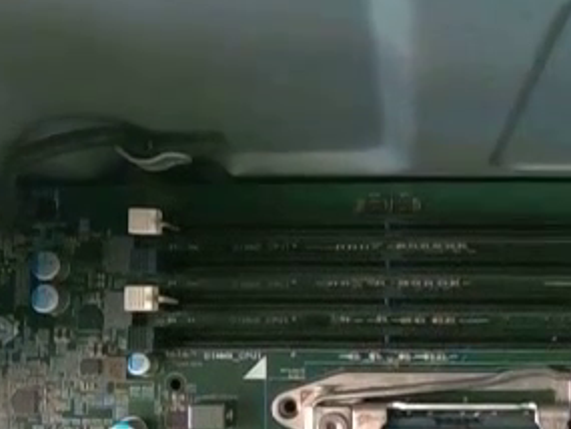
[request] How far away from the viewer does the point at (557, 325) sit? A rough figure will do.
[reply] About 21 centimetres.
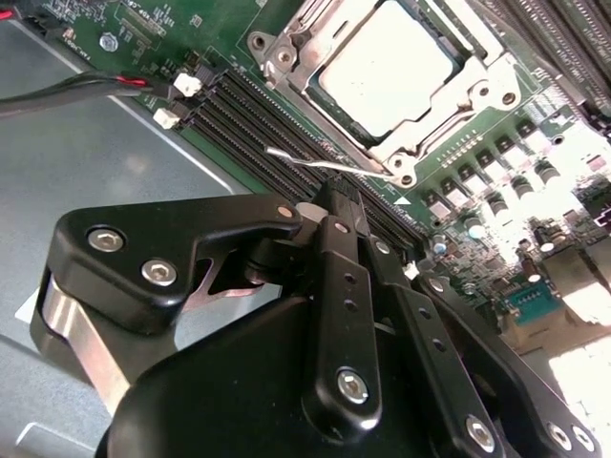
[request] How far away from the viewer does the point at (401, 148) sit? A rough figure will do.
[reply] About 17 centimetres.
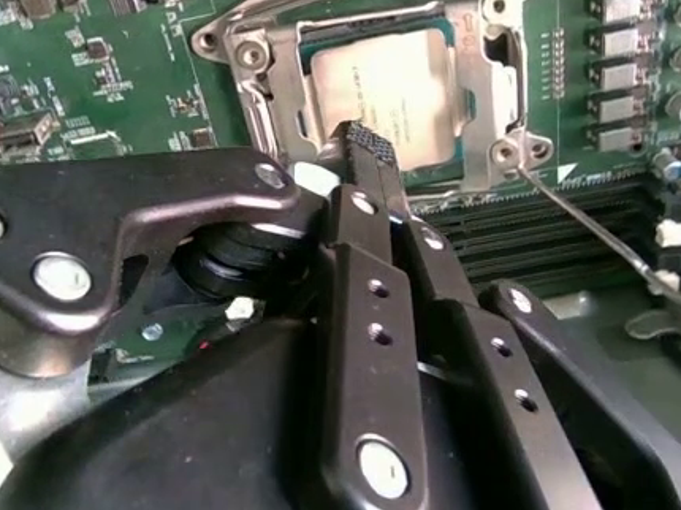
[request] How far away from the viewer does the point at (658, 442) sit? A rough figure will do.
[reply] About 10 centimetres.
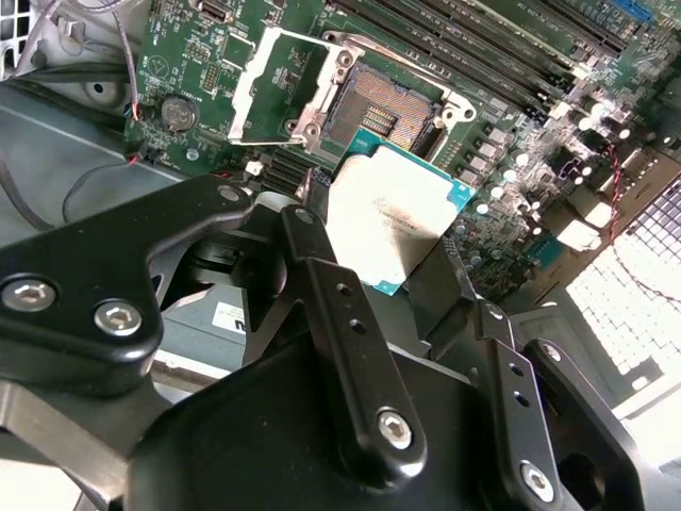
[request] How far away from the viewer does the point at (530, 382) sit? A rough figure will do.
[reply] About 9 centimetres.
